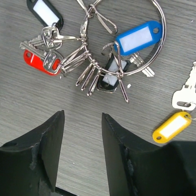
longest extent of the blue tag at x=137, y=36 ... 1.7 inches
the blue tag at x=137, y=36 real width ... 0.9 inches
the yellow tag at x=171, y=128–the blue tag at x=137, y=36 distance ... 4.2 inches
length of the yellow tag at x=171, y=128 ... 1.9 inches
